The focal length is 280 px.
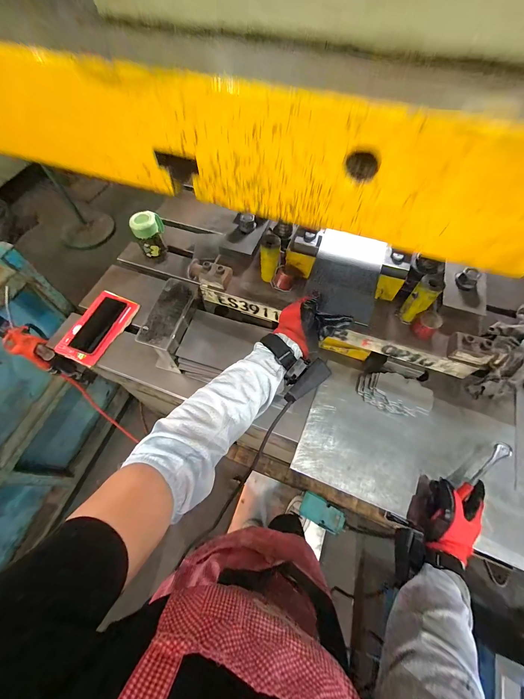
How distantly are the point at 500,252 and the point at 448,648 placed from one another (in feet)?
1.398

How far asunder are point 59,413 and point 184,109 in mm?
1324

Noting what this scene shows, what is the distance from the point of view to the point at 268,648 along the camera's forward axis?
0.210 meters

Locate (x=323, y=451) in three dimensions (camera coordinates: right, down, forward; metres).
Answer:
(0.126, 0.211, 0.576)

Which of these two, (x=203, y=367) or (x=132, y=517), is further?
(x=203, y=367)

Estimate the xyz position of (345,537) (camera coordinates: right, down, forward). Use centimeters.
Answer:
(35.6, 80.8, 119.8)

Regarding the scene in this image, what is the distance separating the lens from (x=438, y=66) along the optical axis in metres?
0.184

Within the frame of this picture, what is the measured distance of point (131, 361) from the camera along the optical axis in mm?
726

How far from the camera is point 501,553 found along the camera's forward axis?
0.495 meters

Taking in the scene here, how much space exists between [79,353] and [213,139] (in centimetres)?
65.3

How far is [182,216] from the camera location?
0.953 meters

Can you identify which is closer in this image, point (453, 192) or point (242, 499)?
point (453, 192)

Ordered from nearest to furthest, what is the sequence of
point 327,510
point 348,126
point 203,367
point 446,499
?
point 348,126 → point 446,499 → point 203,367 → point 327,510

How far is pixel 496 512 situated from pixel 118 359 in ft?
2.879

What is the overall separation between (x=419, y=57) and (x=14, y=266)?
3.302 ft

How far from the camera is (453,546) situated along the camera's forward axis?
43.6 cm

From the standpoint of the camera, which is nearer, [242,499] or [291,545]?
[291,545]

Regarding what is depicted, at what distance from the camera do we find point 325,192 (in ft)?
0.692

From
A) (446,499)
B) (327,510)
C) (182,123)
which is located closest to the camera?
(182,123)

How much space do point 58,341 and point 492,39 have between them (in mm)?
853

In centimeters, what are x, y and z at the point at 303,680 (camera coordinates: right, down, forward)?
(2.9, 23.0, 19.4)

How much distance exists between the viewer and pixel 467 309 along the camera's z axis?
54.5cm

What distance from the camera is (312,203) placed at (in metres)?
0.222
